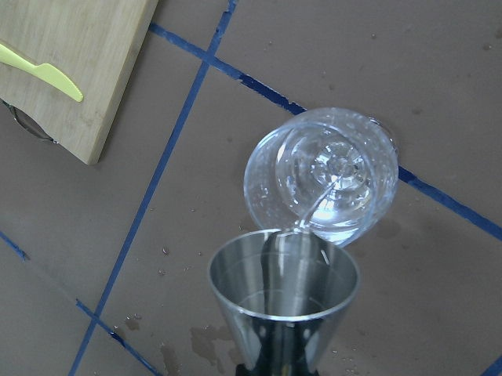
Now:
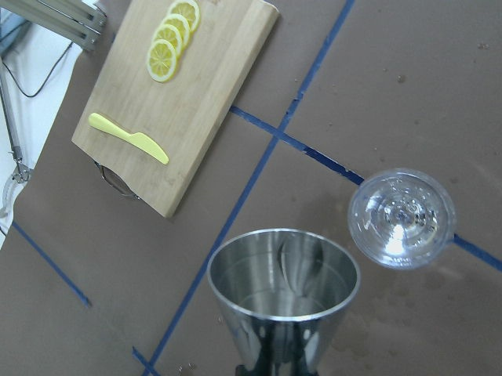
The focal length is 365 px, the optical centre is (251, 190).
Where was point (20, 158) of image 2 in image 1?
out of view
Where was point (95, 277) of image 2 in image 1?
[27, 233]
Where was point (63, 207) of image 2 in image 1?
out of view
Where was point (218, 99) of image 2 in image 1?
[131, 14]
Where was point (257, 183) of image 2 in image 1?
[188, 121]
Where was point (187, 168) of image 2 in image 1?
[105, 106]
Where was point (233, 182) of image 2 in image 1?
[161, 120]
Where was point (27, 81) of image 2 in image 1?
out of view
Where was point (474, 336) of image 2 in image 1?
[428, 288]
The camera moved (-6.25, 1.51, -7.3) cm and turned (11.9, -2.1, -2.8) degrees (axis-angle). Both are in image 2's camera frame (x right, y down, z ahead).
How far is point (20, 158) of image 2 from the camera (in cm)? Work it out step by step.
Match in image 1: out of view, so can't triangulate
Depth by eye ≈ 85.1 cm
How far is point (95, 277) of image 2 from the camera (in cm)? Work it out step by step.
Match in image 1: (27, 233)
Lens distortion: small
With the camera's turn undone = (27, 233) rotated by (-11.9, 2.1, 2.8) degrees = (32, 300)
Shift in x = 32 - 95 = -63 px
Pixels from centre = 32 - 251 = -219 px
Depth = (focal length × move right - pixels from centre × move ahead) / shift = (365 × (-6.25) - (-219) × (-7.3)) / (-63) = (-2281.25 - 1598.7) / (-63) = -3879.95 / (-63) = 61.6 cm
